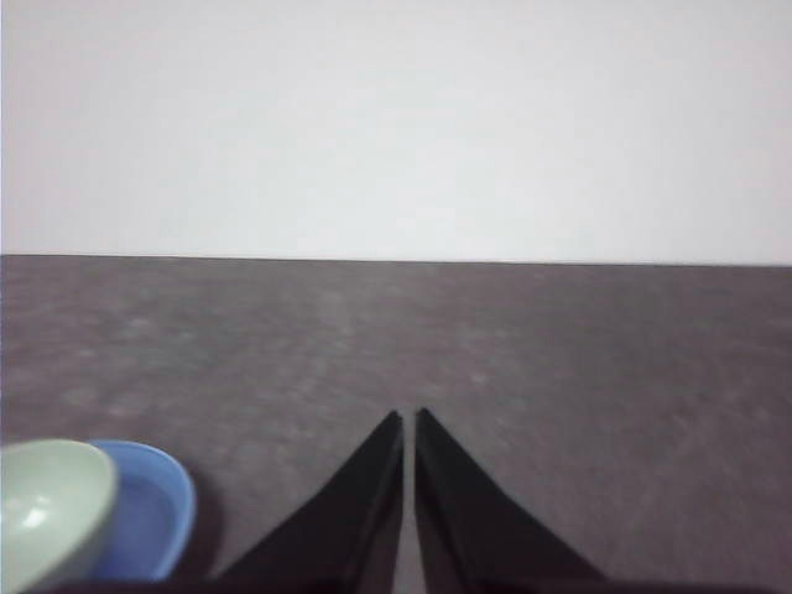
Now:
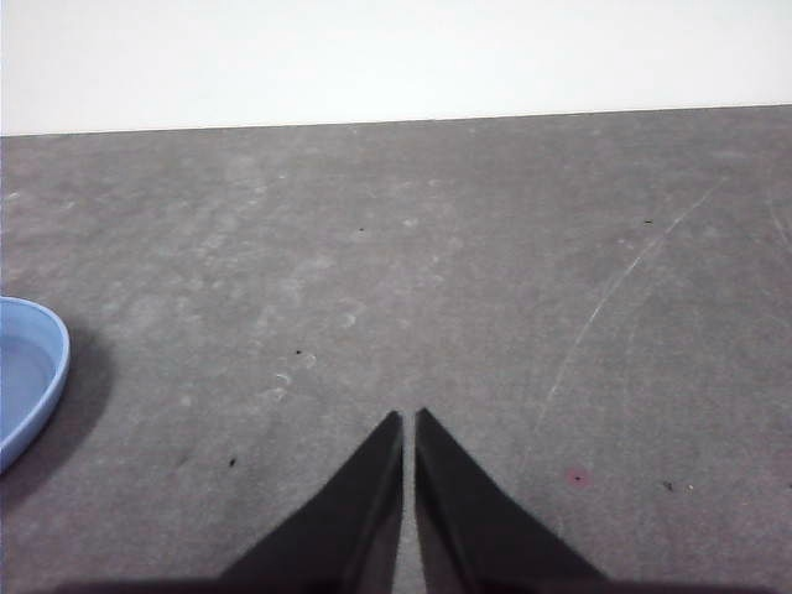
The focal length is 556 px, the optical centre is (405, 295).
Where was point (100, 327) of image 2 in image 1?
[211, 471]
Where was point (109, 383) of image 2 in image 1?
[220, 531]
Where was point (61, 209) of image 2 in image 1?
[180, 340]
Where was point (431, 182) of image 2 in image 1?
[500, 334]
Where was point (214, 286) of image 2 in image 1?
[308, 435]
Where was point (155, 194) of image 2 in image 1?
[258, 330]
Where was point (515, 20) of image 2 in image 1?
[582, 183]
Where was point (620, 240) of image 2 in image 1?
[678, 418]
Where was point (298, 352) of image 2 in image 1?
hidden
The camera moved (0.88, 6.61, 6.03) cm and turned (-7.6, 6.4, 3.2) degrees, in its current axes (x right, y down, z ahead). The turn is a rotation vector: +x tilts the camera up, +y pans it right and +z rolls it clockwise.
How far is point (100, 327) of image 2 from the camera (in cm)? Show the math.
Same point in image 1: (211, 471)
Lens distortion: small
Without the rotation = (211, 471) rotated by (7.6, -6.4, -3.2) degrees = (155, 411)
Shift in y = 411 − 327 = 84 px
Pixels from centre = 411 − 295 = 116 px
Depth = (focal length × move down − pixels from centre × move ahead) / shift = (556 × 6.61 − 116 × 6.03) / 84 = (3675.16 − 699.48) / 84 = 2975.68 / 84 = 35.4 cm
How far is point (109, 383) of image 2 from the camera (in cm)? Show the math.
Same point in image 1: (220, 531)
Lens distortion: small
Without the rotation = (220, 531) rotated by (7.6, -6.4, -3.2) degrees = (171, 467)
Shift in y = 467 − 383 = 84 px
Pixels from centre = 467 − 295 = 172 px
Depth = (focal length × move down − pixels from centre × move ahead) / shift = (556 × 6.61 − 172 × 6.03) / 84 = (3675.16 − 1037.16) / 84 = 2638 / 84 = 31.4 cm
